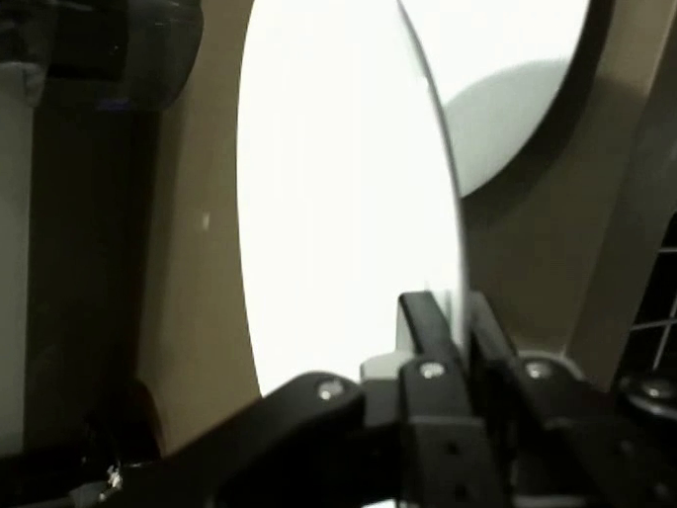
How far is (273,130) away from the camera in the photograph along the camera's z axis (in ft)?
0.877

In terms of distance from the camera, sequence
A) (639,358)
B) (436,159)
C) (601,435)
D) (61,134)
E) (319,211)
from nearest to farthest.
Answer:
(601,435) < (436,159) < (319,211) < (639,358) < (61,134)

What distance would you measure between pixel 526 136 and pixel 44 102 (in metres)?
0.502

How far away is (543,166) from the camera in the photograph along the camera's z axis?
31.0cm

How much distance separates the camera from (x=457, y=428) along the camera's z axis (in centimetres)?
10.4

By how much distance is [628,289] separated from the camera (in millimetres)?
307

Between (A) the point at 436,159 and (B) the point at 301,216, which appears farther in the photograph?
(B) the point at 301,216

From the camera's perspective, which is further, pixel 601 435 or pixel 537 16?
pixel 537 16

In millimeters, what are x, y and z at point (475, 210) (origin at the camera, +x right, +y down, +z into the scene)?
(65, -21, 345)

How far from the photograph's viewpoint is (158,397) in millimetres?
767

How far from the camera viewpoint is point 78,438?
0.922 m

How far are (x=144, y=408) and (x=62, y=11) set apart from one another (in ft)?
1.416

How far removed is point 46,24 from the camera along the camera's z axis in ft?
1.913

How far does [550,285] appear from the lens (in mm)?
308

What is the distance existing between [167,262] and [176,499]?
65.5 cm

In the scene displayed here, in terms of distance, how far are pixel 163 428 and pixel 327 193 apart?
58.3 cm

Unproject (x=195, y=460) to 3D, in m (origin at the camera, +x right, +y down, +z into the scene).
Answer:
(-0.020, 0.029, 0.102)

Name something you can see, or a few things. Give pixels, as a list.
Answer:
- white plate (343, 165)
